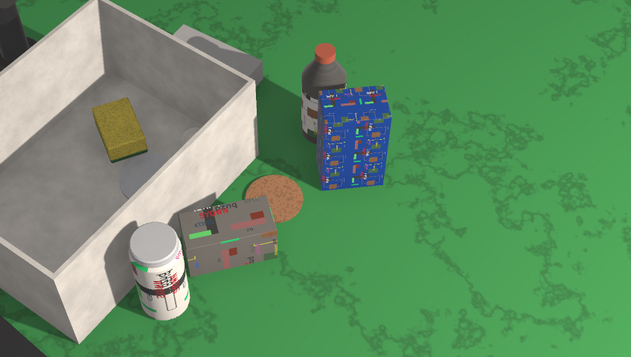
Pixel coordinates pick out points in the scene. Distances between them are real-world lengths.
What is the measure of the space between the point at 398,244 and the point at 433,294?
0.094 meters

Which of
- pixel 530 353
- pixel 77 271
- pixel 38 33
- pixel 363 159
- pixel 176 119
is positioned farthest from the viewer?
pixel 38 33

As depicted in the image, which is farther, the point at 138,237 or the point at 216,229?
the point at 216,229

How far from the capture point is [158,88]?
4.964ft

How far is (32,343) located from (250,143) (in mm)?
424

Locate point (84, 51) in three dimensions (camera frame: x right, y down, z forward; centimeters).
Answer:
(-35.7, -19.6, 147.3)

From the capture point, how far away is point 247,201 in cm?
133.7

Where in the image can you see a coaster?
[278, 195]

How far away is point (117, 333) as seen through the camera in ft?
4.237

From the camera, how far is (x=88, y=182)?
143.7cm

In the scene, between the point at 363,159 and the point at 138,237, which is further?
the point at 363,159

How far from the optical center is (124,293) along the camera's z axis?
1.321 meters

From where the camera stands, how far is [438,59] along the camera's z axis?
1609 mm

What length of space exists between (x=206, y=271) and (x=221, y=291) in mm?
36

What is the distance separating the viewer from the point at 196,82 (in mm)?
1430

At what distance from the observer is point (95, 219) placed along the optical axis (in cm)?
139.7

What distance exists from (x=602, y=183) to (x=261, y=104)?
548 mm

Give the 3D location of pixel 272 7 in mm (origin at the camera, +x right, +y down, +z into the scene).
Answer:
(-75, -302, 1676)
